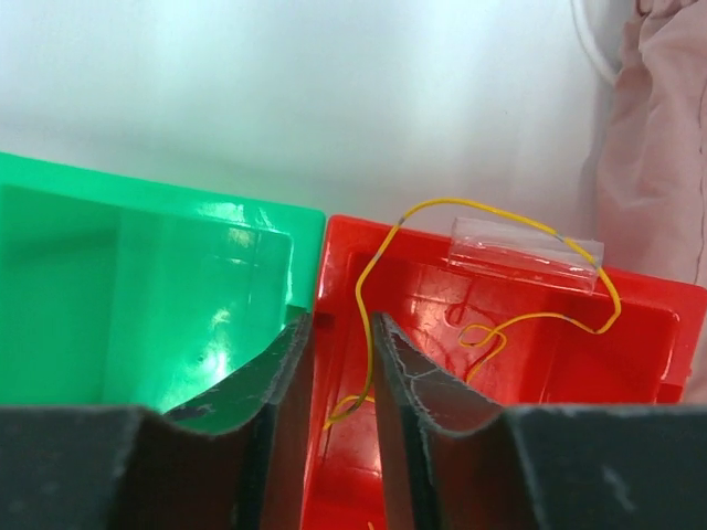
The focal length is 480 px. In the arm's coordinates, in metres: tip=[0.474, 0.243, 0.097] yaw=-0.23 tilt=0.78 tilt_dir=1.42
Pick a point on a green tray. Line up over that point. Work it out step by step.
Green tray: pixel (141, 281)
Going straight down, the gripper lands at: (342, 316)
Gap right in the image ≈ -0.107 m
Gap up in the image ≈ 0.001 m
Image right, in the arm's axes = (cos(yaw), sin(yaw)) = (cos(-0.23), sin(-0.23)) = (0.974, -0.228)
Image up, in the arm's axes = (-sin(yaw), cos(yaw)) = (0.228, 0.974)
Move = gap right × image right + gap up × image up = -0.107 × (0.974, -0.228) + 0.001 × (0.228, 0.974) = (-0.104, 0.025) m
New position = tip + move = (0.474, 0.243) + (-0.104, 0.025) = (0.370, 0.268) m
Length of the move = √((-0.104)² + 0.025²) = 0.107 m
Already lined up (within 0.02 m)? 0.107 ≥ 0.02, so no
